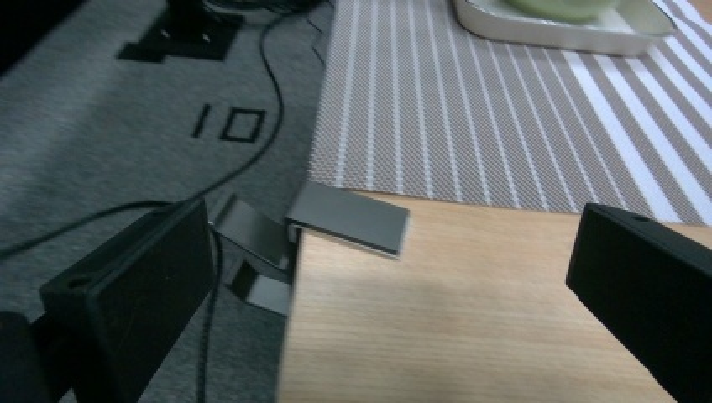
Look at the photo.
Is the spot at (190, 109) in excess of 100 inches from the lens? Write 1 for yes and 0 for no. 0
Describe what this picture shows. A gripper's two dark fingers frame a light wooden table with a grey metal bracket-like piece on its edge, a striped cloth and part of a tray holding something green, beside a grey floor with black cables.
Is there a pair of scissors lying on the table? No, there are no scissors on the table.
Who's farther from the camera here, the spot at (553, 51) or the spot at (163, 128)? the spot at (163, 128)
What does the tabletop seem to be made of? It seems to be made of light-coloured wood.
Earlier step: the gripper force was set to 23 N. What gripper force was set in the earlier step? 23 N
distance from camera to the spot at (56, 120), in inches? 39.6 inches
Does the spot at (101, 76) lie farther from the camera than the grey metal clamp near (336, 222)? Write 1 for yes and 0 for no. 1
